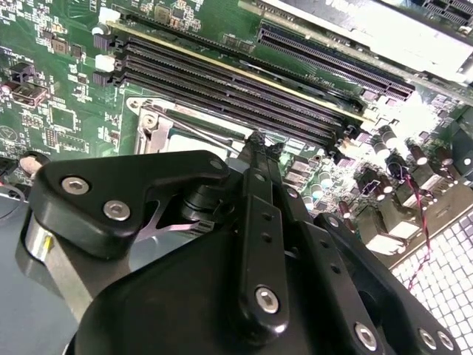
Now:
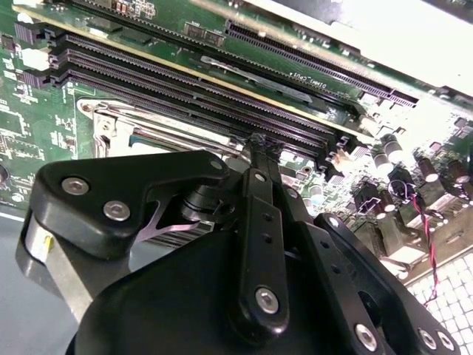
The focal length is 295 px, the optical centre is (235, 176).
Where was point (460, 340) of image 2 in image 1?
[450, 294]
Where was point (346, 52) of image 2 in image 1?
[361, 49]
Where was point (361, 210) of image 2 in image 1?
[363, 192]
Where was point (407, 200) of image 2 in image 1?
[402, 180]
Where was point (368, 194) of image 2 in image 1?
[369, 178]
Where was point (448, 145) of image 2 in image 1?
[434, 134]
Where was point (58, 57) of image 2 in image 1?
[122, 61]
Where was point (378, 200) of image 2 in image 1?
[378, 182]
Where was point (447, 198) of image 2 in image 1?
[435, 178]
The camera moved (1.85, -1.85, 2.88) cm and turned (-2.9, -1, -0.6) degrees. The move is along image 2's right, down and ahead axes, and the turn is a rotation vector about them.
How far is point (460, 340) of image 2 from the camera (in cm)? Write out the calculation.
Same point in image 1: (450, 294)
Lens distortion: small
Corrected for the turn = (450, 294) rotated by (2.9, 1, 0.6) degrees = (453, 281)
Disparity in y = 281 - 340 = -59 px
Pixels from centre = 281 - 176 = 105 px
Depth = (focal length * move down - pixels from centre * move ahead) / disparity = (295 * (-1.85) - 105 * 2.88) / (-59) = (-545.75 - 302.4) / (-59) = -848.15 / (-59) = 14.4 cm
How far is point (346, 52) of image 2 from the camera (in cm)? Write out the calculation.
Same point in image 1: (361, 49)
Lens distortion: small
Corrected for the turn = (361, 49) rotated by (2.9, 1, 0.6) degrees = (372, 31)
Disparity in x = 372 - 346 = 26 px
Pixels from centre = 372 - 235 = 137 px
Depth = (focal length * move right - pixels from centre * move ahead) / disparity = (295 * 1.85 - 137 * 2.88) / 26 = (545.75 - 394.56) / 26 = 151.19 / 26 = 5.8 cm
